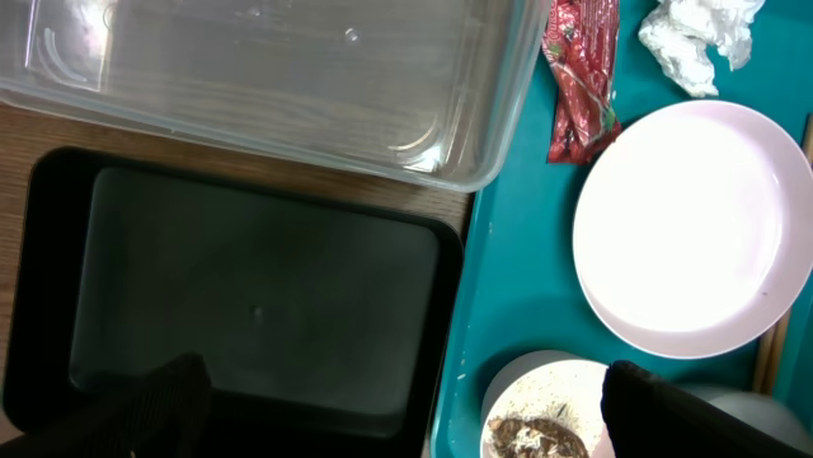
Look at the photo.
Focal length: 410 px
Prompt: Which vertical line of a 3x3 composition grid lies farther from the small white tissue seen at 687,24: right or left?
[A] right [B] left
Response: B

Prompt: Is the strip of image to the left of the small white tissue seen at 687,24 narrower than the strip to its right?
[A] yes [B] no
Response: B

